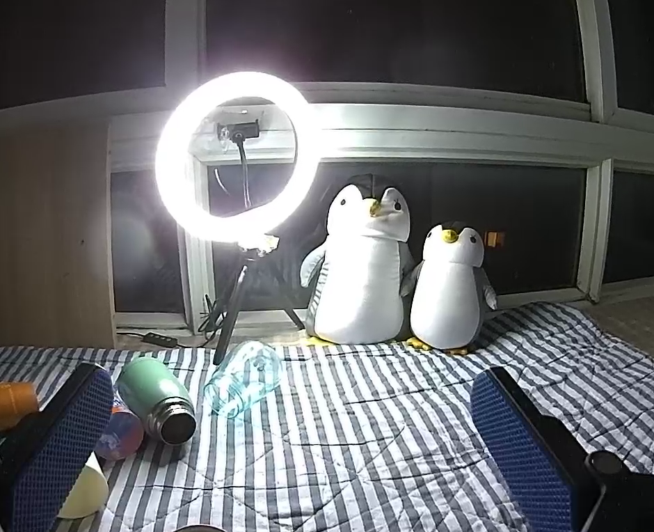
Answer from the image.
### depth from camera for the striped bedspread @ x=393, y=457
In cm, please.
46.0

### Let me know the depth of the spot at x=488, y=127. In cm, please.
78.1

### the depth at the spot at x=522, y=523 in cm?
33.9

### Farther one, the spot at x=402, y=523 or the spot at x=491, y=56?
spot at x=491, y=56

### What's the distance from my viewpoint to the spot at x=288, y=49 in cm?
75.4

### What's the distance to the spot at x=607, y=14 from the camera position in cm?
75.6

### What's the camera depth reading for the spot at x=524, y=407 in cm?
9.3

